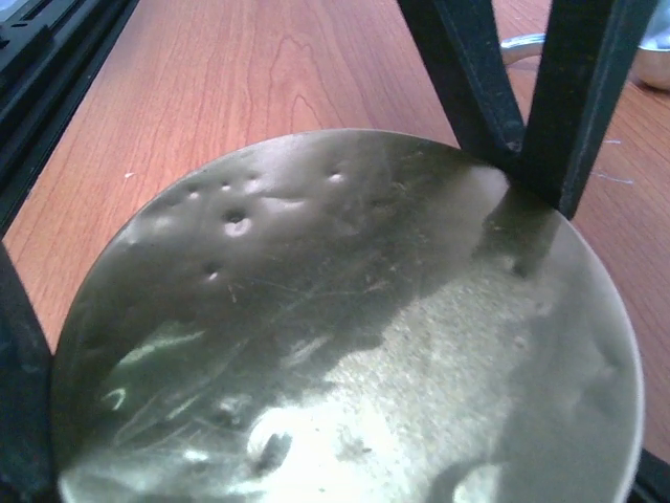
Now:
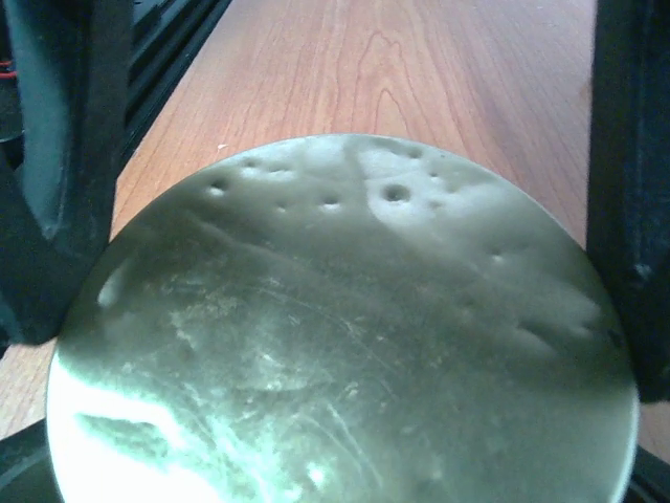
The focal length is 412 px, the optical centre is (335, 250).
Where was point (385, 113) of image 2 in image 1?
[300, 120]
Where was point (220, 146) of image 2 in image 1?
[127, 175]
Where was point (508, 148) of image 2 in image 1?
hidden
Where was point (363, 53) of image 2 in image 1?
[274, 60]
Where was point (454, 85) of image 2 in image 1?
[368, 83]
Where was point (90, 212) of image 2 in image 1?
moved
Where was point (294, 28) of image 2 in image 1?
[200, 39]
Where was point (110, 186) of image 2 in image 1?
moved
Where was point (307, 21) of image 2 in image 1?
[213, 30]
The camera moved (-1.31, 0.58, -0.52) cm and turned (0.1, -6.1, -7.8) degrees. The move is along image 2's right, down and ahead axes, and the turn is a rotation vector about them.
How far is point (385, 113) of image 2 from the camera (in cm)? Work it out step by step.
Same point in image 1: (300, 120)
Lens distortion: small
Corrected for the turn = (300, 120) rotated by (-0.1, 6.1, 7.8) degrees = (362, 120)
Shift in x = 362 − 385 = -23 px
Pixels from centre = 362 − 335 = 27 px
Depth = (focal length × move right − pixels from centre × move ahead) ÷ shift = (412 × (-1.31) − 27 × (-0.52)) ÷ (-23) = (-539.72 − (-14.04)) ÷ (-23) = -525.68 ÷ (-23) = 22.9 cm
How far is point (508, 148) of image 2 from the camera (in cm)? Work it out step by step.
Same point in image 1: hidden, so can't triangulate
Estimated depth ≈ 20.2 cm
